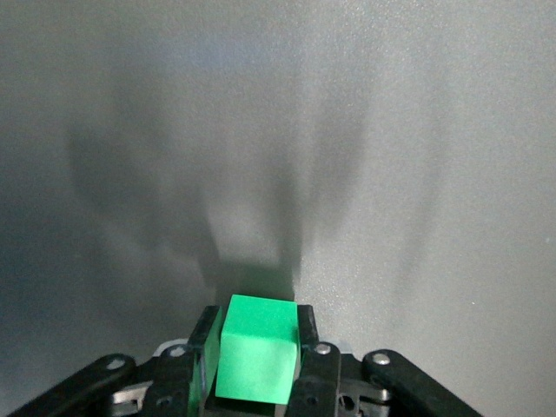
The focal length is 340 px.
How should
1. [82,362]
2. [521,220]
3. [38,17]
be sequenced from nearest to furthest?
[38,17] < [521,220] < [82,362]

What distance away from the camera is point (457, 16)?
0.146 metres

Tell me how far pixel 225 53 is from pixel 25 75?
0.305ft

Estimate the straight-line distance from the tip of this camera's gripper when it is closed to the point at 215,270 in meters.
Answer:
0.043

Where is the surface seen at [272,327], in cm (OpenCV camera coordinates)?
(-0.4, 5.1, 14.9)

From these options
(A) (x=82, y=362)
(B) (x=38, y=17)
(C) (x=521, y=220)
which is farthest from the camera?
(A) (x=82, y=362)

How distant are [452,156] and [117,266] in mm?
181

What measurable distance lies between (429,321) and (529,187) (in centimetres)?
8.7

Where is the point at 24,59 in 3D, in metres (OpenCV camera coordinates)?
(-0.116, -0.069, 0.152)

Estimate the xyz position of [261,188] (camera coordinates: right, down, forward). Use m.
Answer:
(-0.009, -0.012, 0.168)

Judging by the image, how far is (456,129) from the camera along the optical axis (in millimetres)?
159

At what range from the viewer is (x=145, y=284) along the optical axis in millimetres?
183

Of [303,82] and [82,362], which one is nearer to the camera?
[303,82]

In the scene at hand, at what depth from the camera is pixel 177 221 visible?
0.567ft

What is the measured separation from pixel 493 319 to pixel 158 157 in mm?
201

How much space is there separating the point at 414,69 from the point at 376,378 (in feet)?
0.426

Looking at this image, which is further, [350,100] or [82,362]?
[82,362]

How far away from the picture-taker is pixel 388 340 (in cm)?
19.2

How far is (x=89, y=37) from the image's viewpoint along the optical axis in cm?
14.9

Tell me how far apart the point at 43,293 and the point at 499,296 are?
252 mm

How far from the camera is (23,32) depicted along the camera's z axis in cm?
14.9

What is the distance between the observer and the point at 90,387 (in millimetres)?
98

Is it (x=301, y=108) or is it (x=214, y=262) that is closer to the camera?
(x=301, y=108)

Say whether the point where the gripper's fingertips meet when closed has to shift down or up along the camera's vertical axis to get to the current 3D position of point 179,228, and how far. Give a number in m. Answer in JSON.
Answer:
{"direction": "up", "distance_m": 0.054}

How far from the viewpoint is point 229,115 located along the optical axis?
0.158m

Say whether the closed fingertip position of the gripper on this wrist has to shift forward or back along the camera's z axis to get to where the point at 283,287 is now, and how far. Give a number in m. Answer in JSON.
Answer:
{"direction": "forward", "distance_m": 0.019}

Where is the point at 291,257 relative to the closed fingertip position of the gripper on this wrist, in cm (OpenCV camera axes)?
(1.6, -3.8, 1.4)
